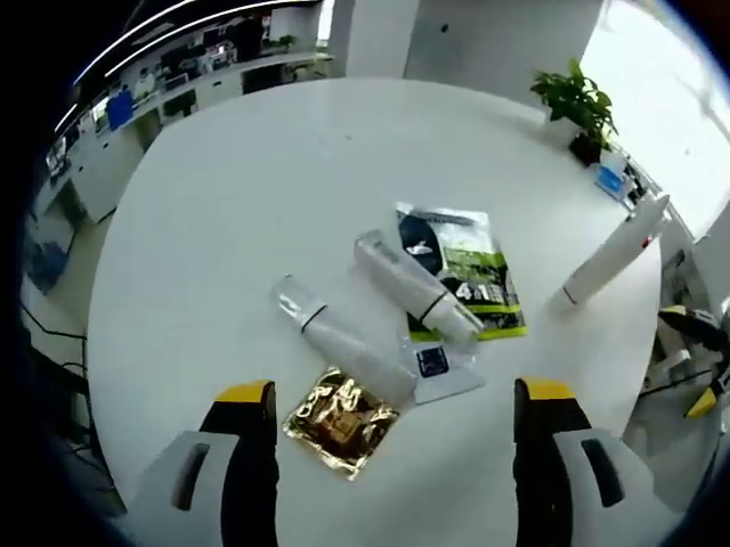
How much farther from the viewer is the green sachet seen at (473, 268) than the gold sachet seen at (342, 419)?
0.086m
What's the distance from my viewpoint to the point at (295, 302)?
0.166m
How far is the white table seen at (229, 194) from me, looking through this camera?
0.252m
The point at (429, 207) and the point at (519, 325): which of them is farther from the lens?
the point at (429, 207)
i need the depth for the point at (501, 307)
0.217m
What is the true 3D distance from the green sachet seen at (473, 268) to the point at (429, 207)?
0.094m
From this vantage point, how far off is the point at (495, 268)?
0.242m
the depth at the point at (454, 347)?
0.191m
